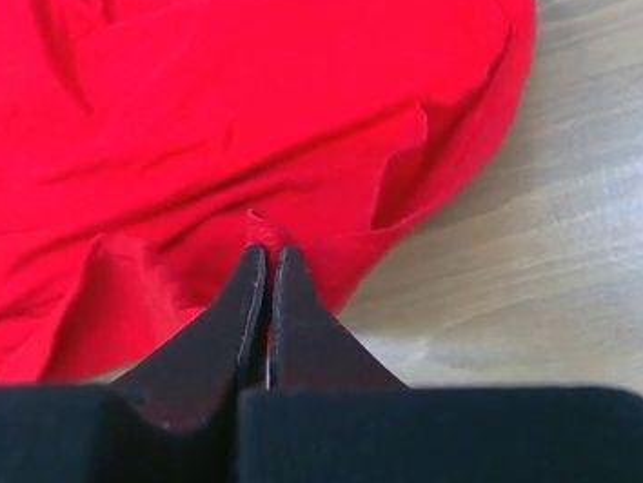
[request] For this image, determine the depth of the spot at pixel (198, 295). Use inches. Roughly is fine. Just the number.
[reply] 14
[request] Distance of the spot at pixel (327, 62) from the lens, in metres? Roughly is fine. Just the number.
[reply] 0.36
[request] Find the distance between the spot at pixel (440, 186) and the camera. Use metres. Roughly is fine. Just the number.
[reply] 0.31
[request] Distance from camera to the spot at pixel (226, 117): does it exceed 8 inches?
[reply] yep
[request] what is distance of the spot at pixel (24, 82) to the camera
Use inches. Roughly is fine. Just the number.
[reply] 16
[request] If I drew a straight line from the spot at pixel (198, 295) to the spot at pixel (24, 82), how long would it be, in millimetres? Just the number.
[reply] 177
